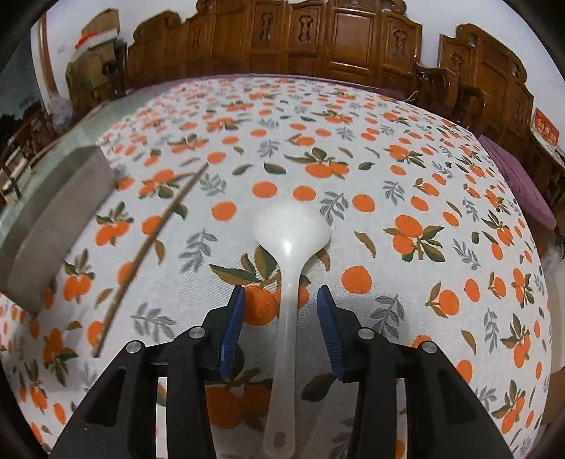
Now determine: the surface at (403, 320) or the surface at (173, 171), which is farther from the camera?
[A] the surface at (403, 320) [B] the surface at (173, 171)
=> B
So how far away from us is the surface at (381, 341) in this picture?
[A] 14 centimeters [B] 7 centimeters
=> B
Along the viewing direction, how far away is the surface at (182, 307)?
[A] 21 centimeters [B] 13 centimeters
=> B
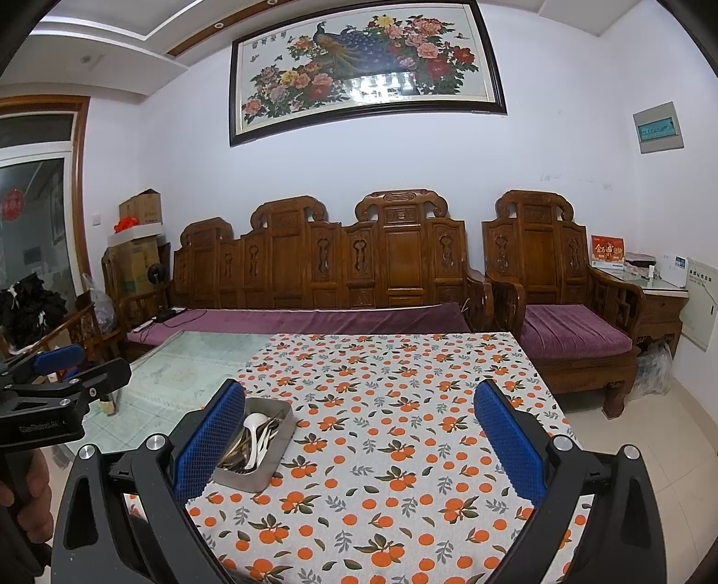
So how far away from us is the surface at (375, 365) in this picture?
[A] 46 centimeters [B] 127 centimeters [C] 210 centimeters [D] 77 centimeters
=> D
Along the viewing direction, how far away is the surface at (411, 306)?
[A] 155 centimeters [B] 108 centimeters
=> A
